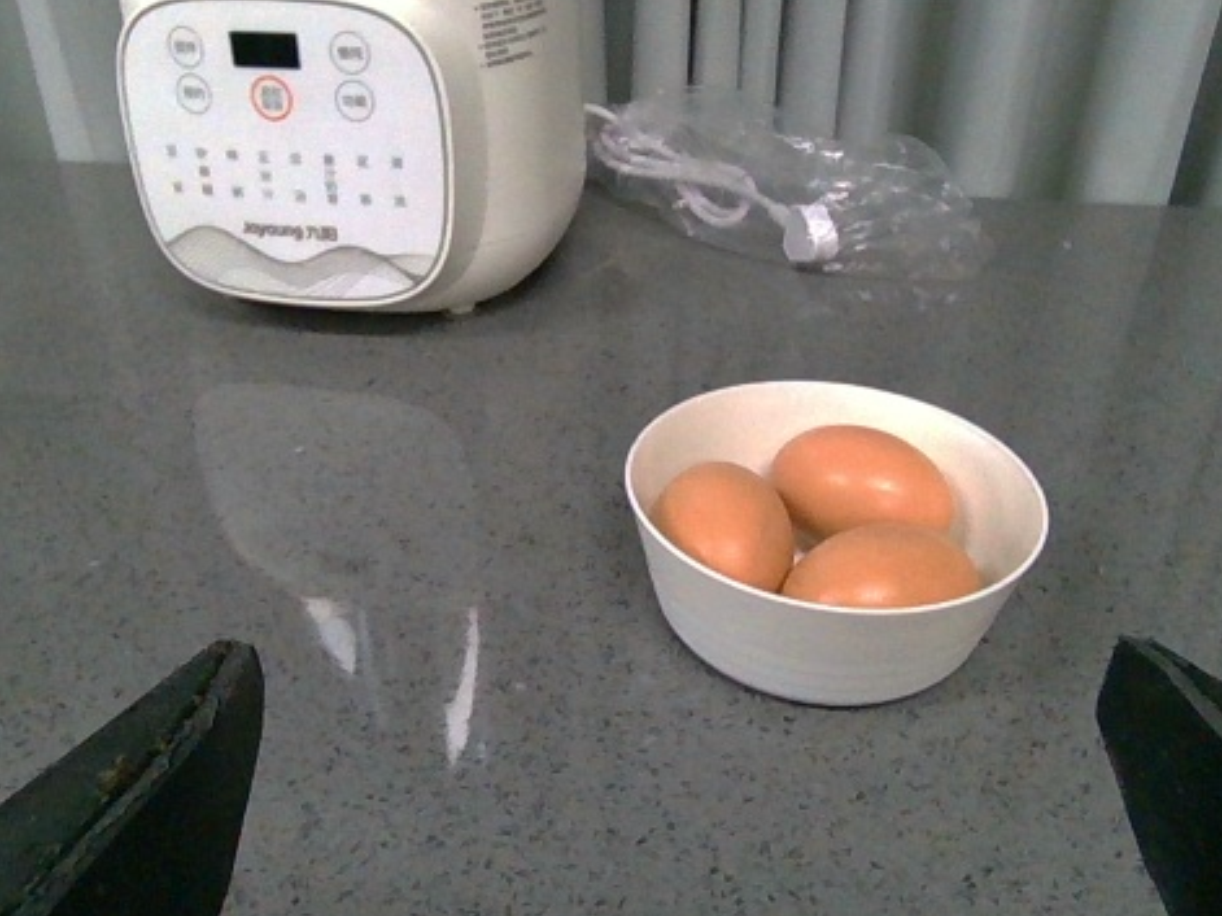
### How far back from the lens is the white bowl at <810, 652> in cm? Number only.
26.3

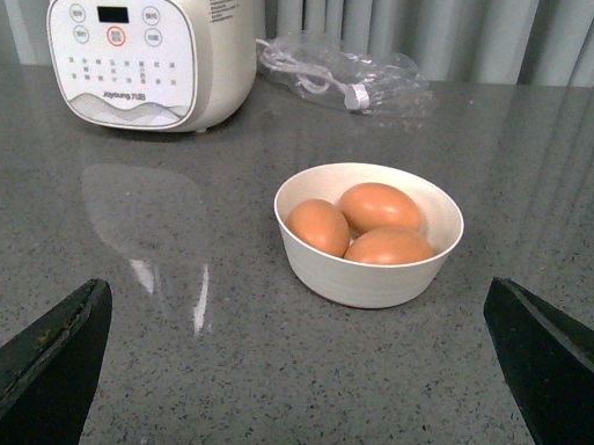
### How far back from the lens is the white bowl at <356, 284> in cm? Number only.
26.3

